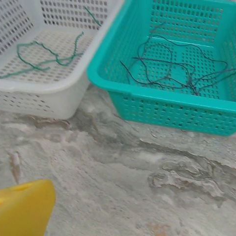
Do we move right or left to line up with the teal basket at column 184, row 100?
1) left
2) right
2) right
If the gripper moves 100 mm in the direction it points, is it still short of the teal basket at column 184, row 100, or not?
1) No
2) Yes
2) Yes
